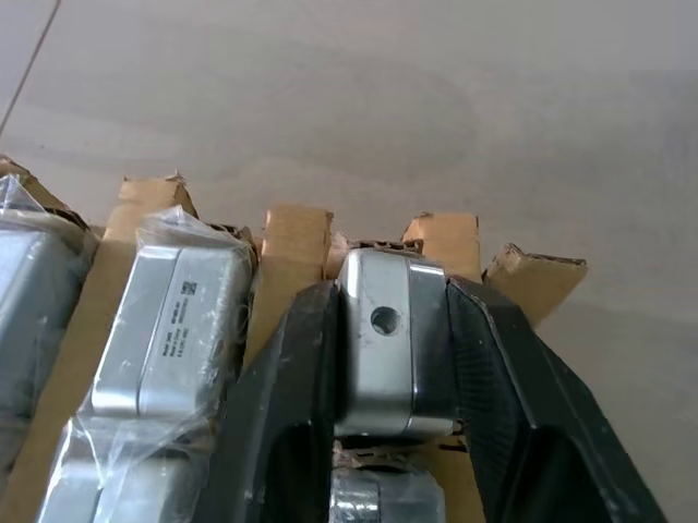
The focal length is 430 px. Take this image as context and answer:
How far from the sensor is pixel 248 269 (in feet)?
0.343

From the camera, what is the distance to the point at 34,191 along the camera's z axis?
108 mm

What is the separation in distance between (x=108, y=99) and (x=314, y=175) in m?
0.098

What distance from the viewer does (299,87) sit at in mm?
199

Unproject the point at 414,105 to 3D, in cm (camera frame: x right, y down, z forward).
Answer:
(3.1, -7.4, 20.0)

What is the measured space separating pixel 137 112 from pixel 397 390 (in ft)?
0.558

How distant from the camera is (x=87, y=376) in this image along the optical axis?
0.299 ft

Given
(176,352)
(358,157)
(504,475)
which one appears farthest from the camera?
(358,157)

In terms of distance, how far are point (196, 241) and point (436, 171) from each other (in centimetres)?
11.3

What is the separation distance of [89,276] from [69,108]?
0.390ft

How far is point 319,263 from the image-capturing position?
0.369 ft

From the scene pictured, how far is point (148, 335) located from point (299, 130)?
0.408 ft

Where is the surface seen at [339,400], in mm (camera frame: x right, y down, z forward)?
(-2, 25, 78)

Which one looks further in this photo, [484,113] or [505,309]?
[484,113]

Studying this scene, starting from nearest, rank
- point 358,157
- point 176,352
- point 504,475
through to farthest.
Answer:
point 504,475, point 176,352, point 358,157

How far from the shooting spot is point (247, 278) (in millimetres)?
104

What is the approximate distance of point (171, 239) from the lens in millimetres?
102

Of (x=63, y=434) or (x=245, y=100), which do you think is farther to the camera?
(x=245, y=100)

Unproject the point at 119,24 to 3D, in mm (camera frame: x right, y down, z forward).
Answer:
(-112, -118, 208)

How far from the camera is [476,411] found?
73 millimetres

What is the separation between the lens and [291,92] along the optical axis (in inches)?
7.76
